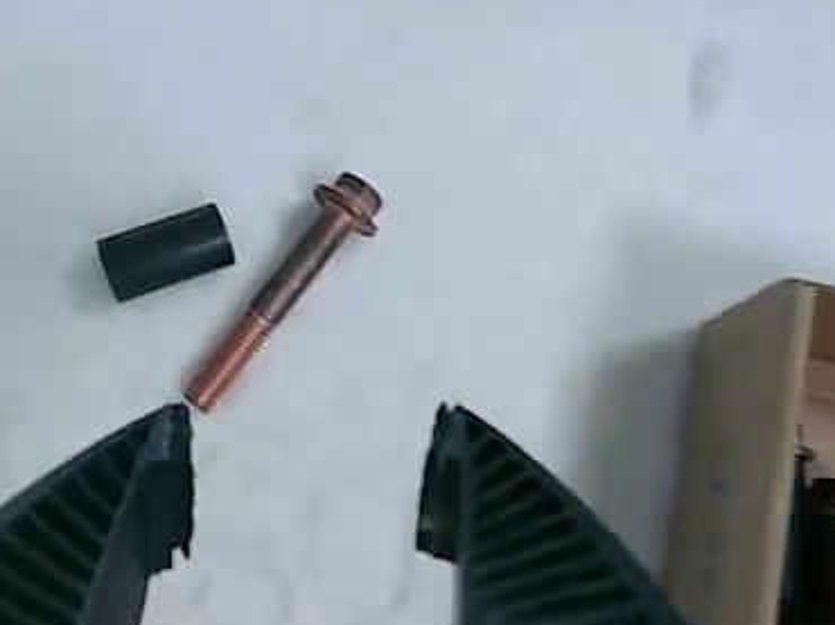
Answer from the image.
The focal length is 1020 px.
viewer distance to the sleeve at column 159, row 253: 26.6 cm
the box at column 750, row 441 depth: 22.8 cm
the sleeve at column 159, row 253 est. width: 1.7 cm
